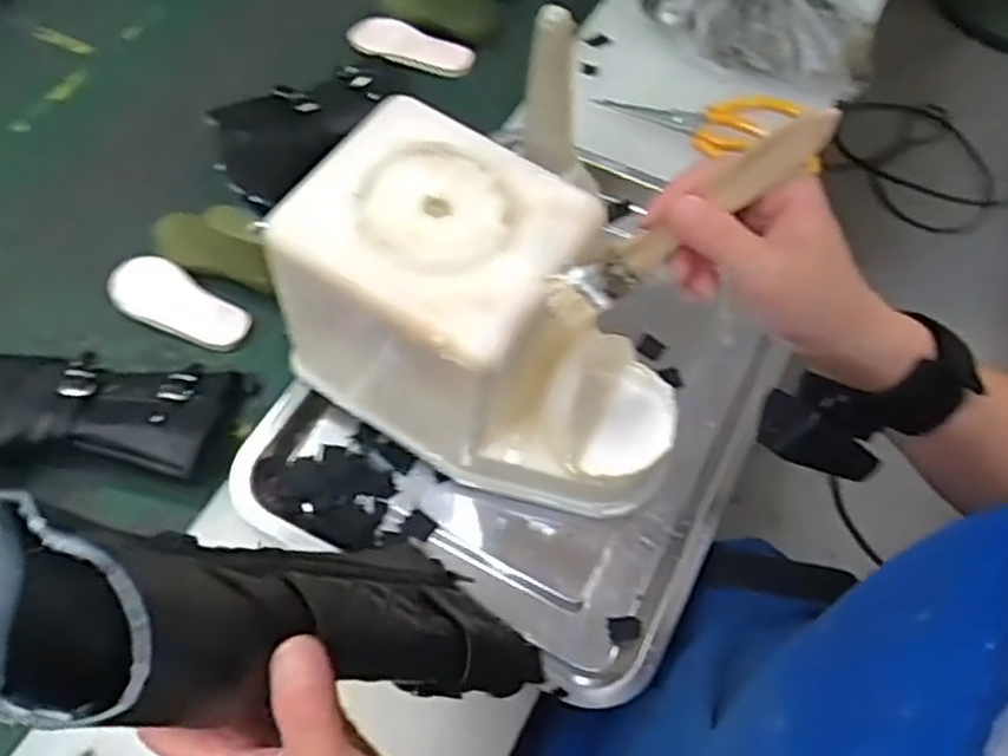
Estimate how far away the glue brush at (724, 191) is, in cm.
35.0
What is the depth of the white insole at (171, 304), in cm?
64.5
